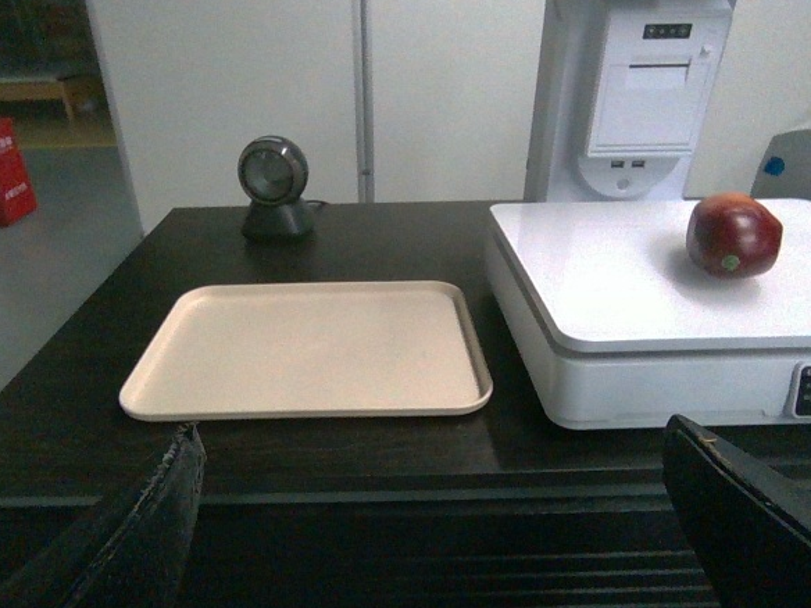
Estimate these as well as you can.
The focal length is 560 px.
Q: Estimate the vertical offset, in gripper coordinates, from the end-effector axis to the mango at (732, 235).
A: You'd move 3.1 in down.
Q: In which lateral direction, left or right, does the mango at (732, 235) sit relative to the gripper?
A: My answer: right.
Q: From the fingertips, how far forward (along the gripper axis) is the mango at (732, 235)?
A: Approximately 11.9 in.
